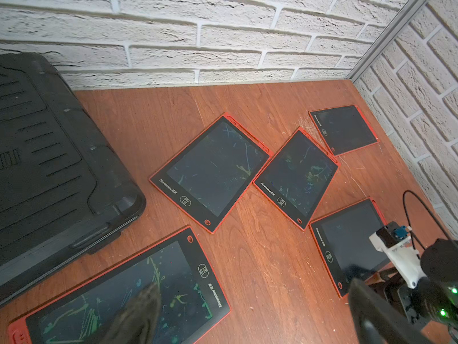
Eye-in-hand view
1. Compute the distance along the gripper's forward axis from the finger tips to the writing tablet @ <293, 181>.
That'd be 32.5 cm.
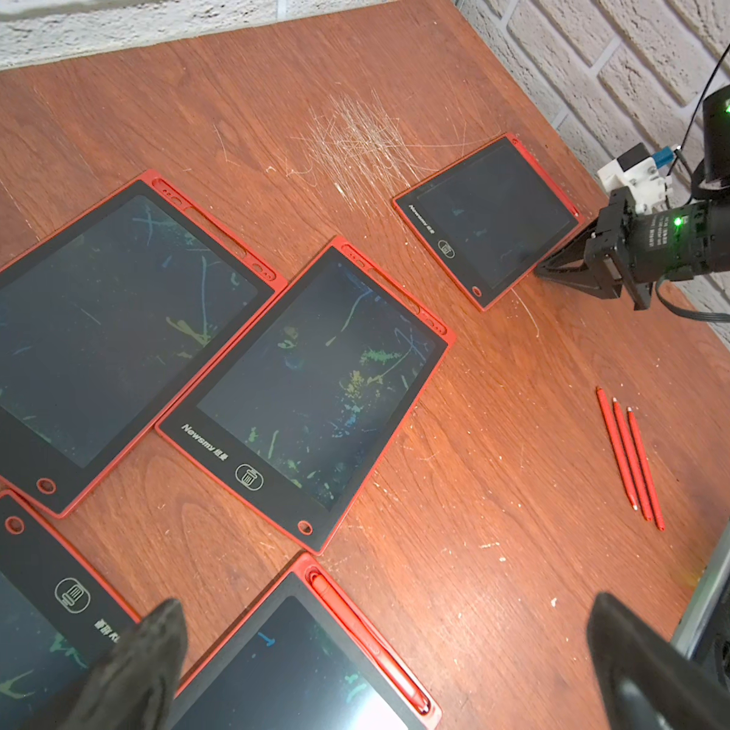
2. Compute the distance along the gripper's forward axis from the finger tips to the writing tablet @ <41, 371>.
That'd be 18.0 cm.
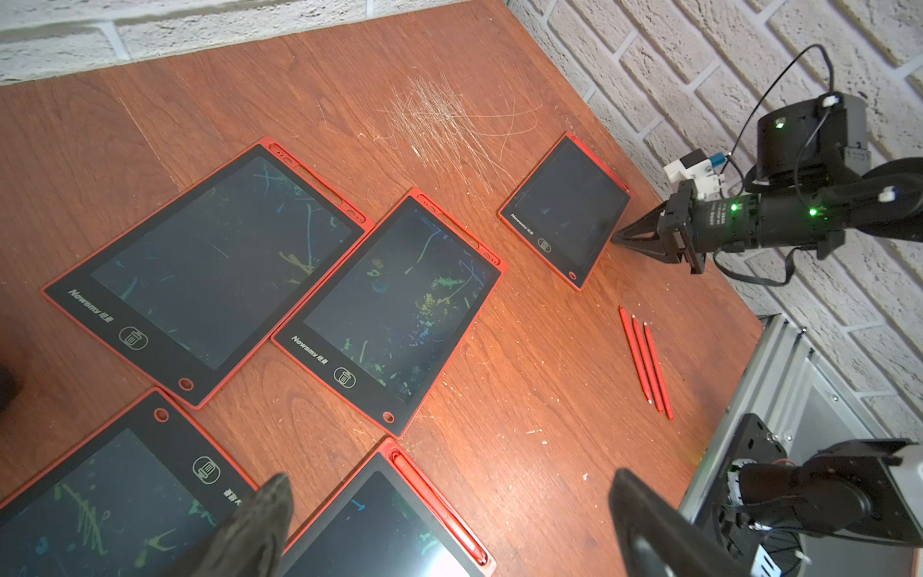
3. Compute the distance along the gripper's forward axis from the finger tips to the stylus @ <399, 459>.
That'd be 13.2 cm.
